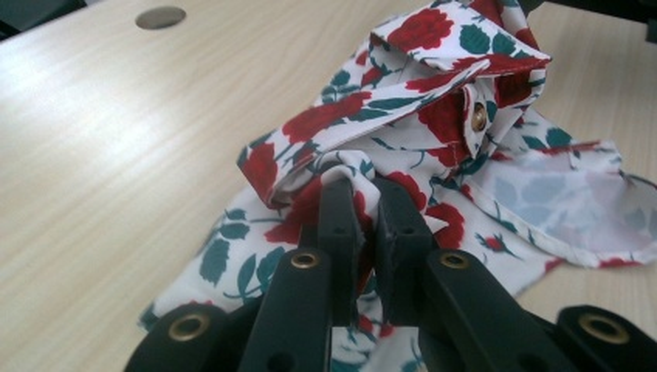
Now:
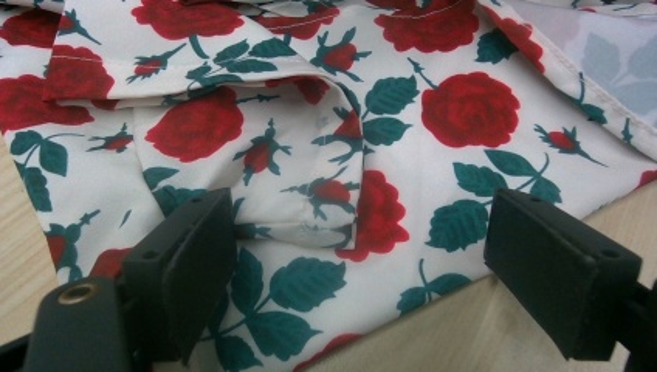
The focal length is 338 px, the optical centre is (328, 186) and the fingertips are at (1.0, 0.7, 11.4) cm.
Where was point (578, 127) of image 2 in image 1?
[503, 234]
